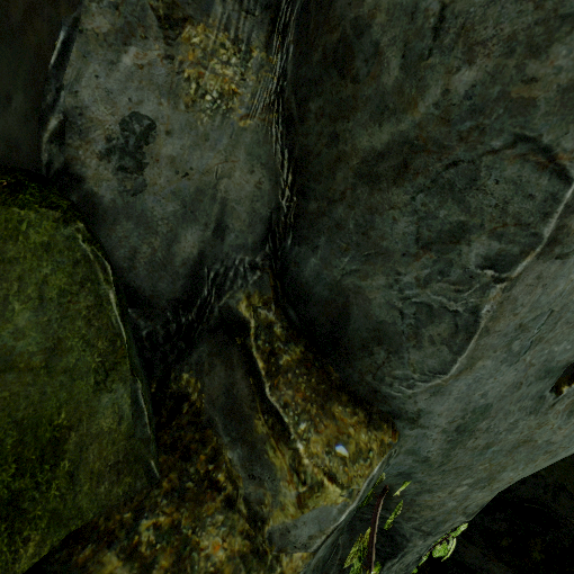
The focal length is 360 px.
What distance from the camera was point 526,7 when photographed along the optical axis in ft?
3.04

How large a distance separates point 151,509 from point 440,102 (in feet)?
5.97

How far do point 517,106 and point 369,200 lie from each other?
569mm

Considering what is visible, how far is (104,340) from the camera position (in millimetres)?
1392

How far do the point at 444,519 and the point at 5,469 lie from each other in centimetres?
285

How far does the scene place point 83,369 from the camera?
136 centimetres

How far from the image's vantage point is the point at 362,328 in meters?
1.70

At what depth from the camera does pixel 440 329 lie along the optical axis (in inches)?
59.5

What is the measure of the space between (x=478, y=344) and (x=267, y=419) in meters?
0.94

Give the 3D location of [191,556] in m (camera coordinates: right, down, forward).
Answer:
(-0.35, 1.00, 1.43)

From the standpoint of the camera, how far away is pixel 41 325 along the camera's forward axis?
1.27 metres

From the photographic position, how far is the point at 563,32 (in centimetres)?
91

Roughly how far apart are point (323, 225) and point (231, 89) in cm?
70

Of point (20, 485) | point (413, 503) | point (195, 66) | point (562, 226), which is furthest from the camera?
point (413, 503)

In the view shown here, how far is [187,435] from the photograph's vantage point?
1.69m

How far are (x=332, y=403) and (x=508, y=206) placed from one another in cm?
112

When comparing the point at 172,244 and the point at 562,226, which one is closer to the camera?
the point at 562,226

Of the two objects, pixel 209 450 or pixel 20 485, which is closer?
pixel 20 485

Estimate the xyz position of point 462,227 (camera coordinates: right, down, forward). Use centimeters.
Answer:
(65, -22, 129)

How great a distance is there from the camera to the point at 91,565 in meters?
1.32

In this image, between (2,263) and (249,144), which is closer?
(2,263)

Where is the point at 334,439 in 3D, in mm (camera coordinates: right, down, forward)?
(212, 660, 1615)

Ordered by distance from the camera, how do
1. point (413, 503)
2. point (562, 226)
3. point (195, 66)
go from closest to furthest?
point (562, 226)
point (195, 66)
point (413, 503)
